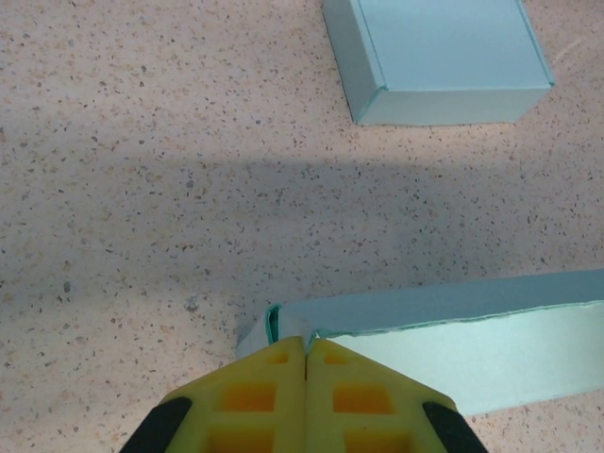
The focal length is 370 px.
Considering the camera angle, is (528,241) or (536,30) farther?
(536,30)

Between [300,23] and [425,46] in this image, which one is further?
[300,23]

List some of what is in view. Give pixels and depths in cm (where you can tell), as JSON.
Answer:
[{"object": "folded teal cardboard box", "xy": [444, 57], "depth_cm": 24.8}, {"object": "pale-teal paper box", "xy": [453, 330]}]

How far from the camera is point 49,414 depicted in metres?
0.174

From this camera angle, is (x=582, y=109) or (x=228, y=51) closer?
(x=228, y=51)

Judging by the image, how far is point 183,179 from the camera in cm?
22.2

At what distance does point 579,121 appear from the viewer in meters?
0.331

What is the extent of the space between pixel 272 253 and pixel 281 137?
0.080m

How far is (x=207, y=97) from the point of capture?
24.1 centimetres

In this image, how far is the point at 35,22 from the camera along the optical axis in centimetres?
22.4

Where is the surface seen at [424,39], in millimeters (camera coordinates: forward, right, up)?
(248, 83, 127)

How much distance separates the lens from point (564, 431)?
0.791ft

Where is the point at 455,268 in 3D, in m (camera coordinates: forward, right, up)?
(0.254, 0.106, -0.029)

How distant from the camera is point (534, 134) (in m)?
0.311

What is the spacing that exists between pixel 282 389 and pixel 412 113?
0.776ft

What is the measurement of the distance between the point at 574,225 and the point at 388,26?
216 millimetres

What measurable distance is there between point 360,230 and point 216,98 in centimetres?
12.9

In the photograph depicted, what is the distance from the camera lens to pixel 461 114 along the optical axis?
0.907 feet
